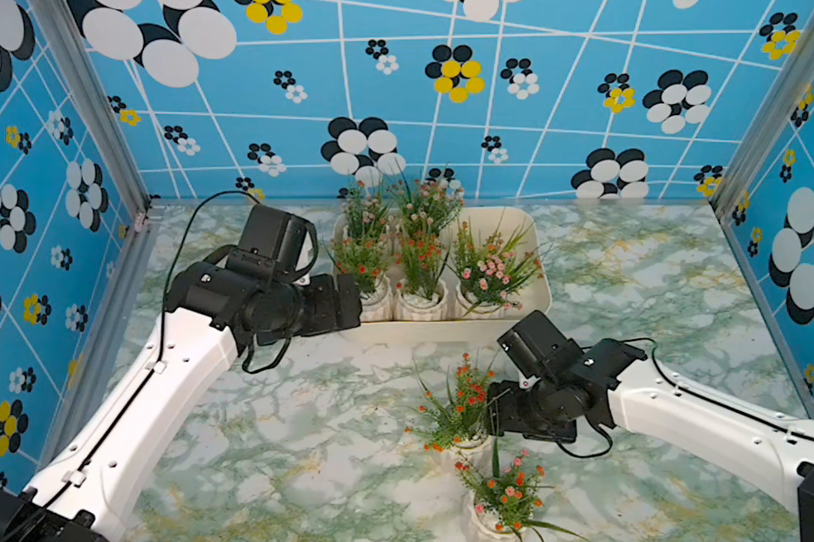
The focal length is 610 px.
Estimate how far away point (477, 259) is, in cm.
94.0
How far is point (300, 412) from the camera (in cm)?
95.2
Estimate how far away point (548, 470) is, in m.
0.883
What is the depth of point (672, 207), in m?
1.230
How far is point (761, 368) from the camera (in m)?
0.989
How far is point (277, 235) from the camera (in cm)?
59.9
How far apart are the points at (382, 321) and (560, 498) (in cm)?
37.3
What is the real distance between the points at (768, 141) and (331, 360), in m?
0.878
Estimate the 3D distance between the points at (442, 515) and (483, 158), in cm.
66.3
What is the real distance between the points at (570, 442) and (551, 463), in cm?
12.3
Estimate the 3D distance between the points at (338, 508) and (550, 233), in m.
0.641
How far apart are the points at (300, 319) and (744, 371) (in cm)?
74.9
